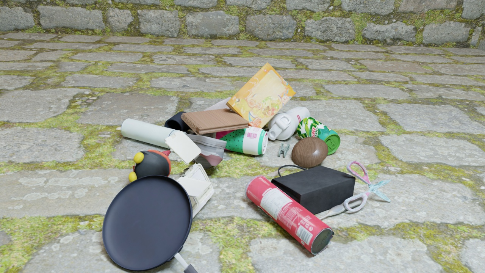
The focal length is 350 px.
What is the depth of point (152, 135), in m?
1.120
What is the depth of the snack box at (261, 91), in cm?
119.0
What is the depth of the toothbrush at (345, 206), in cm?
86.5
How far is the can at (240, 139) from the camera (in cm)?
112.5
